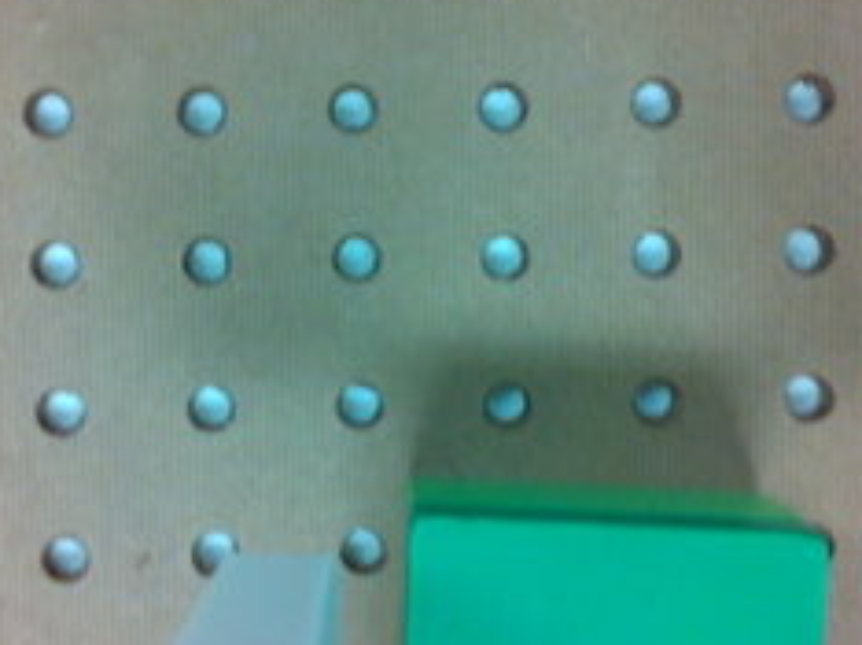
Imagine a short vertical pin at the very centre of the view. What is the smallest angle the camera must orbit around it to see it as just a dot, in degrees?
5°
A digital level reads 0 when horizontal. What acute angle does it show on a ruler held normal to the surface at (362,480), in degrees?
90°
